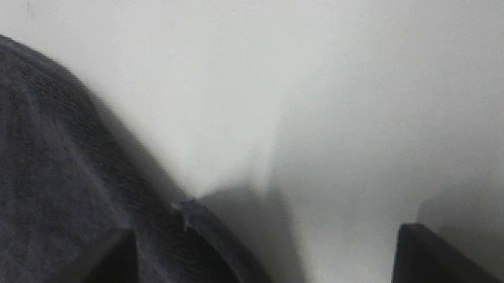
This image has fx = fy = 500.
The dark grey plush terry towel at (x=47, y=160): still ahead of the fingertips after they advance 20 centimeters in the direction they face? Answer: no
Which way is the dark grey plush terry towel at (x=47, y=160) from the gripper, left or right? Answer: left
